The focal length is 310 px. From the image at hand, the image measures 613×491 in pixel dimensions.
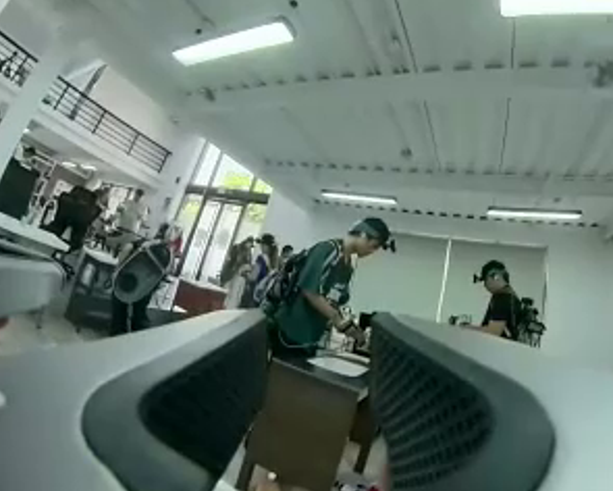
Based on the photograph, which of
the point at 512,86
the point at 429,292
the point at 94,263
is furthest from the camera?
the point at 429,292

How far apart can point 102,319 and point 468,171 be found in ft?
14.420

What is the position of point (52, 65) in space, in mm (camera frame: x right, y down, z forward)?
(-2315, -1435, 2054)

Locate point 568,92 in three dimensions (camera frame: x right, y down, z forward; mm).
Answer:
(1754, -902, 1521)

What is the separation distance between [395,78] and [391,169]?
1.869 m

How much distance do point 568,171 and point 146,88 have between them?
475.9 centimetres

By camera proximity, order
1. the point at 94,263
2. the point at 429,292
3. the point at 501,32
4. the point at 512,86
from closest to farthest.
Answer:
1. the point at 501,32
2. the point at 512,86
3. the point at 94,263
4. the point at 429,292

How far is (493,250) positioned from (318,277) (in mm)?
3666

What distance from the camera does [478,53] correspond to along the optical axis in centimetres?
167.9

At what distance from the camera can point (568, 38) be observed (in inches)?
50.96

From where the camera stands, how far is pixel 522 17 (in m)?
1.287

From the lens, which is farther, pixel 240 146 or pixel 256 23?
pixel 240 146

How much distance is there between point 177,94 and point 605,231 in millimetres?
6140

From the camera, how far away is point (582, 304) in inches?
143.59

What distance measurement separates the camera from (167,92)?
10.282 feet

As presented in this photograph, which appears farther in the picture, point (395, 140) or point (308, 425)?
point (395, 140)

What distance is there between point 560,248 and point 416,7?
416.1 centimetres

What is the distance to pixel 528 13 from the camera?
3.325 ft

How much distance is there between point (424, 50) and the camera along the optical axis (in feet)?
5.939

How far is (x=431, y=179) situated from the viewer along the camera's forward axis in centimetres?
368.2

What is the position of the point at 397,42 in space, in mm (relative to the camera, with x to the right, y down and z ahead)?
(642, -1373, 1803)

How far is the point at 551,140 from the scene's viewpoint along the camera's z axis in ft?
7.715
